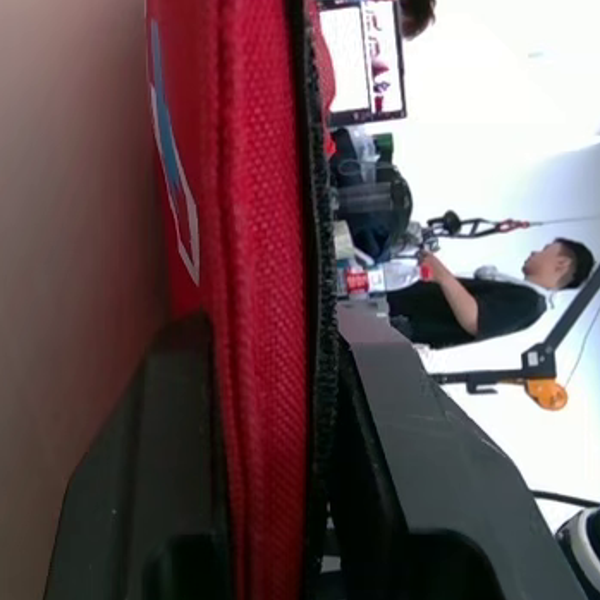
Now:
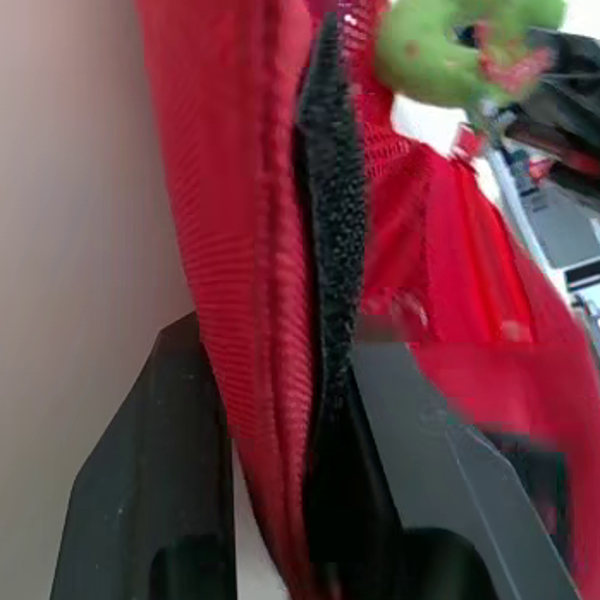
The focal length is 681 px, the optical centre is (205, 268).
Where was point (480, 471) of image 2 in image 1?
on the gripper
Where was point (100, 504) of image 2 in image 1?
on the gripper
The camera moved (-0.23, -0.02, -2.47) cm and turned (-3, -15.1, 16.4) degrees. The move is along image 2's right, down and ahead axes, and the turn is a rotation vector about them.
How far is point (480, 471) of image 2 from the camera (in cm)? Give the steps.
Same point in image 1: it moves with the camera, so can't triangulate
Depth by eye ≈ 6.1 cm
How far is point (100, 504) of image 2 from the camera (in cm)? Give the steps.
Same point in image 1: it moves with the camera, so can't triangulate
Depth by eye ≈ 6.1 cm
